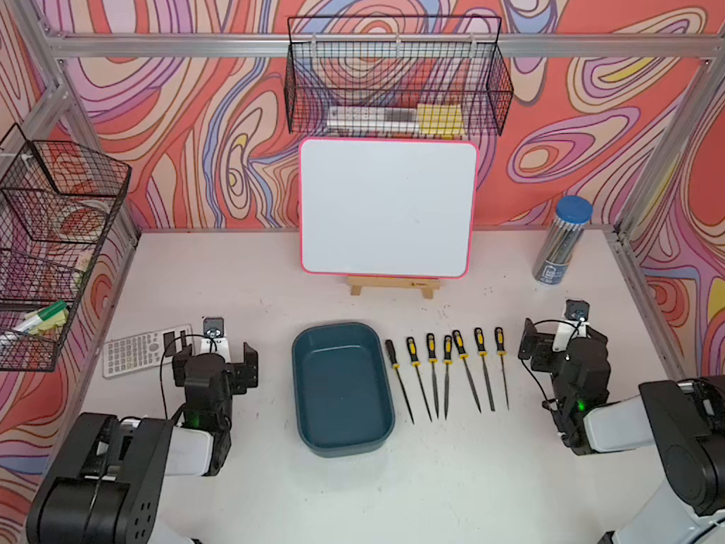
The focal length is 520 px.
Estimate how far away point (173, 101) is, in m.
1.015
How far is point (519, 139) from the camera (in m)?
1.089
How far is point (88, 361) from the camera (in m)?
1.062
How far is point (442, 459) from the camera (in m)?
0.888
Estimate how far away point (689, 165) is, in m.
1.036
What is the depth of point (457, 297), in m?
1.101
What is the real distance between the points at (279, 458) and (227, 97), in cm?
68.5
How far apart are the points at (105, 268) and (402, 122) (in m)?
0.747
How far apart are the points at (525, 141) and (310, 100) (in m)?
0.460
